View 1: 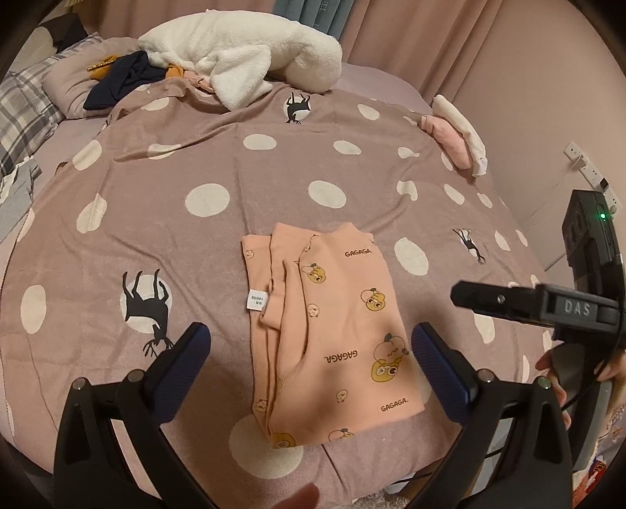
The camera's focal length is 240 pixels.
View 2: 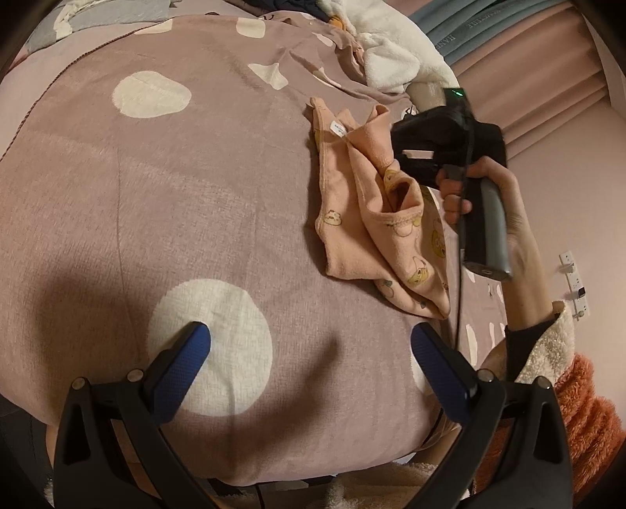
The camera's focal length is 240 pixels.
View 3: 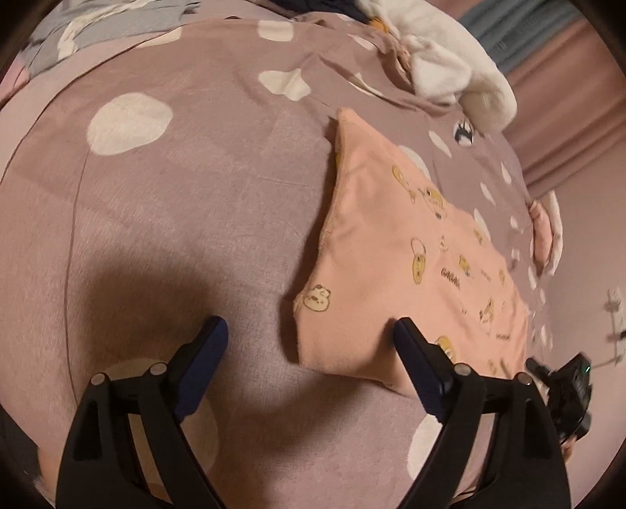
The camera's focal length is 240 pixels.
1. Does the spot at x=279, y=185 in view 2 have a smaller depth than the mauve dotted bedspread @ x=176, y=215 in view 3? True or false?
false
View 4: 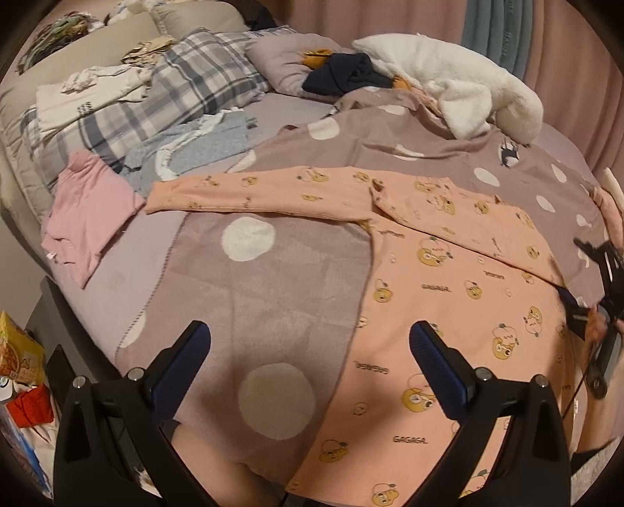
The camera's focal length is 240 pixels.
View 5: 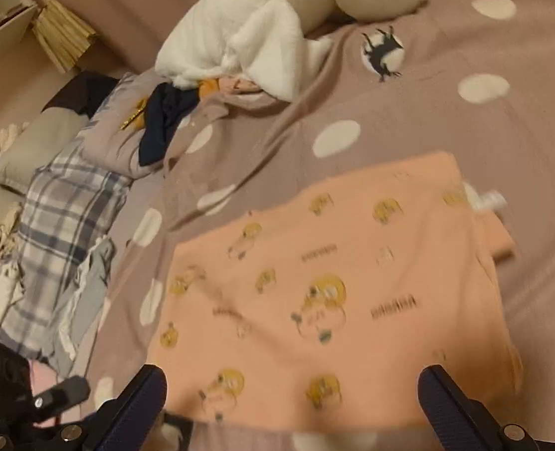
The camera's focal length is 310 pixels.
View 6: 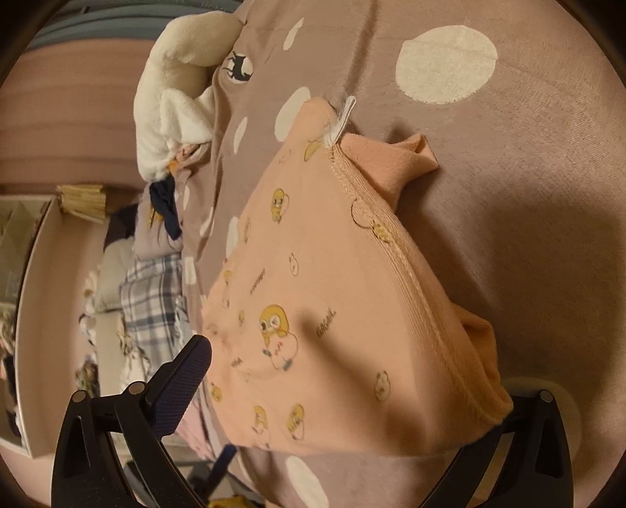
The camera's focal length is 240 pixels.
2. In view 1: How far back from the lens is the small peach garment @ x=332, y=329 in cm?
19.3
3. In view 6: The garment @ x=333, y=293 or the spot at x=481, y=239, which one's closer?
spot at x=481, y=239
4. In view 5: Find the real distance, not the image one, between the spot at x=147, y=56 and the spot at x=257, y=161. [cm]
121.9
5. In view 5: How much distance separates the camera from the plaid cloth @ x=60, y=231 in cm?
62.2
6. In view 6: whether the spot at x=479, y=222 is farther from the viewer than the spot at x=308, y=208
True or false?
false
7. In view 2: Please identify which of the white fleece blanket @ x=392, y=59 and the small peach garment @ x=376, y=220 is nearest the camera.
small peach garment
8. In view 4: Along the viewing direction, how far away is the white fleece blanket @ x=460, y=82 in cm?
37.3
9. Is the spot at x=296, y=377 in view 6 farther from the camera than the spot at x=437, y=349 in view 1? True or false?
true
